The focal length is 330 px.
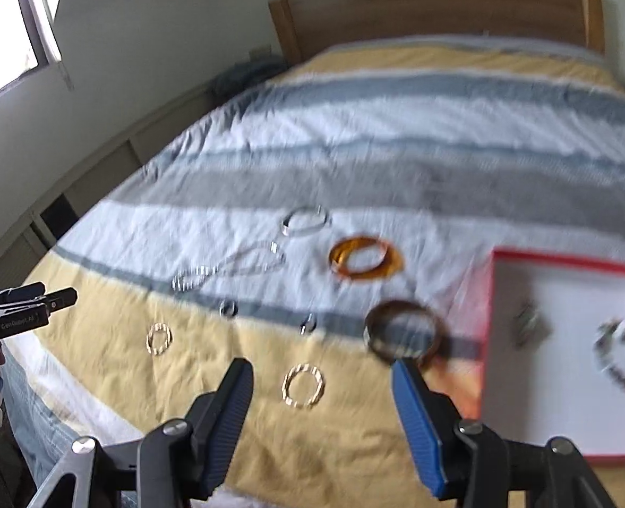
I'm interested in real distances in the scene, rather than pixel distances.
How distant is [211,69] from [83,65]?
0.90 meters

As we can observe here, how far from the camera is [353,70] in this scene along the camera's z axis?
4.024 ft

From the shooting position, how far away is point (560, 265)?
0.886 feet

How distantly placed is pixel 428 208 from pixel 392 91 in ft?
2.19

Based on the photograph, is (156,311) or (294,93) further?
(294,93)

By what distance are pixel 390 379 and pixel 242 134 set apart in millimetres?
828

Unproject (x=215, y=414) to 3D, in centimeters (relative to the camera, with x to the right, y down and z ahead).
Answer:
(-2.7, 4.4, 8.0)

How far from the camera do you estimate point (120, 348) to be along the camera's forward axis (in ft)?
1.22

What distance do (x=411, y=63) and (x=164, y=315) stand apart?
50.27 inches

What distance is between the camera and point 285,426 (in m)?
0.25

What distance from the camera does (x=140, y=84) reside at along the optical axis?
1.39 meters

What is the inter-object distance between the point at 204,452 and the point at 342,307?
0.897ft

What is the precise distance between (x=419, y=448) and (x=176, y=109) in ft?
6.50

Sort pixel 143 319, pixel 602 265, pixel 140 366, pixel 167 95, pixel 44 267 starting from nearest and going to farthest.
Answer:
pixel 602 265, pixel 140 366, pixel 143 319, pixel 44 267, pixel 167 95

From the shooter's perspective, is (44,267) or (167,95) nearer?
(44,267)

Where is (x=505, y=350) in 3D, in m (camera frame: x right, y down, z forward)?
(0.177, 0.086, 0.253)

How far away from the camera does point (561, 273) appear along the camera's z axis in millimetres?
274

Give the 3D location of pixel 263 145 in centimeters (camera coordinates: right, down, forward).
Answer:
(-12.3, -27.1, 78.1)

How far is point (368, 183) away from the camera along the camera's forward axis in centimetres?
50.8

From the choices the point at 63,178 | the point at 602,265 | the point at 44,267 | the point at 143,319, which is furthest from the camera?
the point at 63,178

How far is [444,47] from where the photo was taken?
1.11m

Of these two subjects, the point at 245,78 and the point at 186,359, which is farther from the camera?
the point at 245,78

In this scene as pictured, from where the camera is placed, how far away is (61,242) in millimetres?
679
